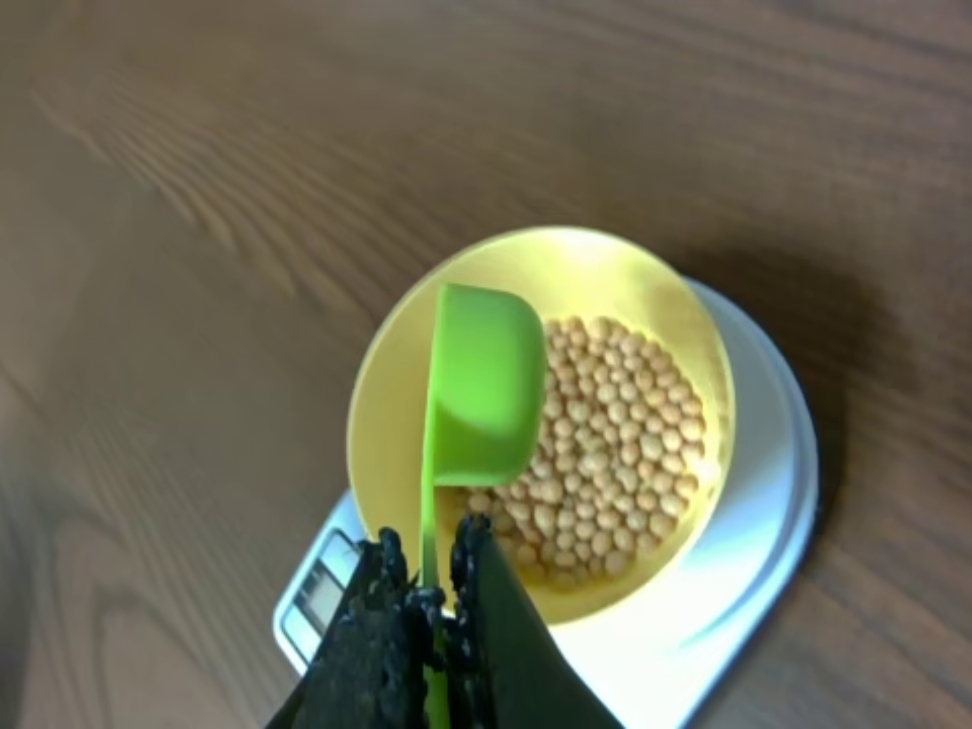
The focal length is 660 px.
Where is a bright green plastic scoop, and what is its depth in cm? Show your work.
Pixel: (489, 337)
Edges: (426, 434), (535, 442)
Size in the image = sqrt((535 - 426)^2 + (442 - 434)^2) = 109 px
Physical size: about 2.1 cm
Distance = focal length * physical size / size in the image = 660 * 2.1 / 109 = 12.7 cm
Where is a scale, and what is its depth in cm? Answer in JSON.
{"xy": [651, 651], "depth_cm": 19.9}
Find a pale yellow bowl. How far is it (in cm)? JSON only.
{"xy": [584, 274], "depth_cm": 21.4}
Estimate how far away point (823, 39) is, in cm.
26.8
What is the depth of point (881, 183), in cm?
23.8
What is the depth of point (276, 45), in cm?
48.5
